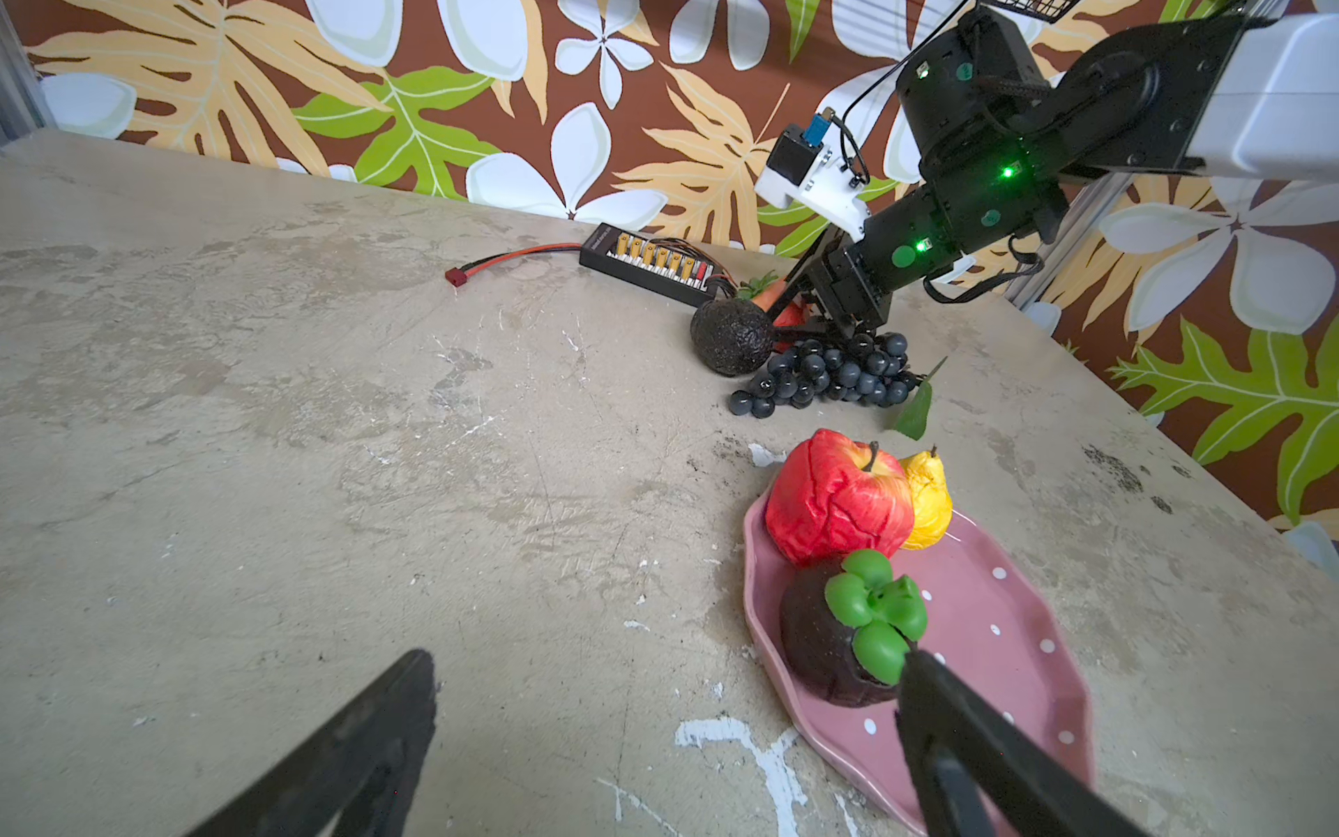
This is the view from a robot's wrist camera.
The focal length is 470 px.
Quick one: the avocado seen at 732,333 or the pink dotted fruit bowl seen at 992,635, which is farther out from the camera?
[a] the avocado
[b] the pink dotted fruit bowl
[a] the avocado

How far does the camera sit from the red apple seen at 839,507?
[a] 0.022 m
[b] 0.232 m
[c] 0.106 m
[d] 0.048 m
[b] 0.232 m

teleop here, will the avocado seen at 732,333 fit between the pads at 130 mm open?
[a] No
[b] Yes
[b] Yes

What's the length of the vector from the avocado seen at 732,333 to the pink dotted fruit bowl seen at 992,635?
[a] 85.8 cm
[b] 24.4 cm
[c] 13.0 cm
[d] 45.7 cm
[b] 24.4 cm

